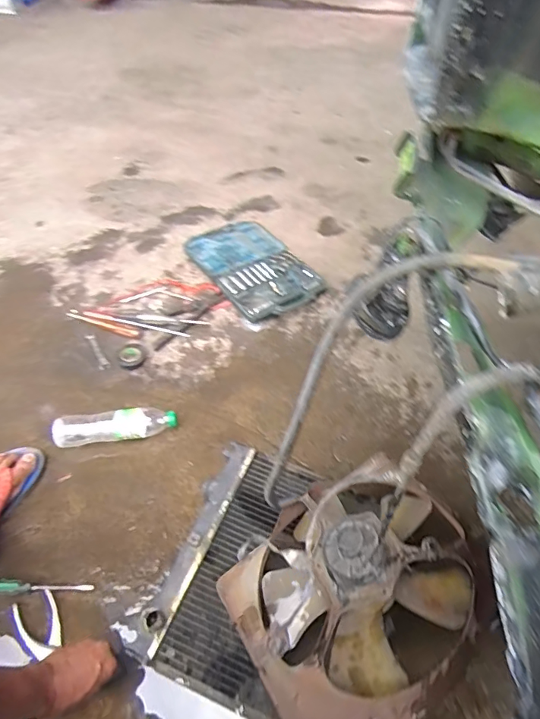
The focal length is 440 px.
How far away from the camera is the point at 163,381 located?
98.6cm

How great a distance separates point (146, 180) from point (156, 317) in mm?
614

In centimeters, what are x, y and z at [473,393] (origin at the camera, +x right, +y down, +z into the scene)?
(12.7, 2.1, 26.6)

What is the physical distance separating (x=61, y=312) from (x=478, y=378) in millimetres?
1041

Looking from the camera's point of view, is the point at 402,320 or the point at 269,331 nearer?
the point at 402,320

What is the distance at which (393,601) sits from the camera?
0.55 m

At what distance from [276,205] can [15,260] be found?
0.73m

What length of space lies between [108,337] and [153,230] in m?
0.40

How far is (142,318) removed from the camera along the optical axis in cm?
106.0

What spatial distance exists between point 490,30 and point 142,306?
956 millimetres

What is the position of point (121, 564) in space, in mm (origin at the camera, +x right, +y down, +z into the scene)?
(-238, 333, 757)

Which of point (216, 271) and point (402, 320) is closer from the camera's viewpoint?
point (402, 320)

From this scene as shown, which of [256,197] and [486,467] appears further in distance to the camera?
[256,197]

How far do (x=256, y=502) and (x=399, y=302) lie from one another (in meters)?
0.49

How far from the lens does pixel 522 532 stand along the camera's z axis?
248 mm

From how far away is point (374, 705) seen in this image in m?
0.47

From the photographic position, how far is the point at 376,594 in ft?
1.71

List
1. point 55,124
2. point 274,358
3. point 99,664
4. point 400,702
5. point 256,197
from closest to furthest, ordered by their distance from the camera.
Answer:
1. point 400,702
2. point 99,664
3. point 274,358
4. point 256,197
5. point 55,124

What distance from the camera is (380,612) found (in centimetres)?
54.5

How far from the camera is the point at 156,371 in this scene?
997mm

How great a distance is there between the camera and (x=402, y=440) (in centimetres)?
87.0

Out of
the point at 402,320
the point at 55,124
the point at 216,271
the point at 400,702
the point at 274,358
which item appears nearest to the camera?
the point at 402,320

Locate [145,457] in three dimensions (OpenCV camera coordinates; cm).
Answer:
(-23.5, 18.6, 87.7)
